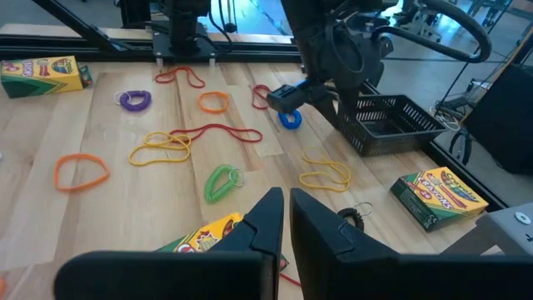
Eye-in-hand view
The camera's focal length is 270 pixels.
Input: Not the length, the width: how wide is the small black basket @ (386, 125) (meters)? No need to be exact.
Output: 0.16 m
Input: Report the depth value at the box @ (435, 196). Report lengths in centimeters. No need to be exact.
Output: Roughly 35 cm.
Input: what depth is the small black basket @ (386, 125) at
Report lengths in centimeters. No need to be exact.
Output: Close to 51 cm.
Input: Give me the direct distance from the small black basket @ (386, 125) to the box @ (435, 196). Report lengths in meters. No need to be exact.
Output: approx 0.20 m
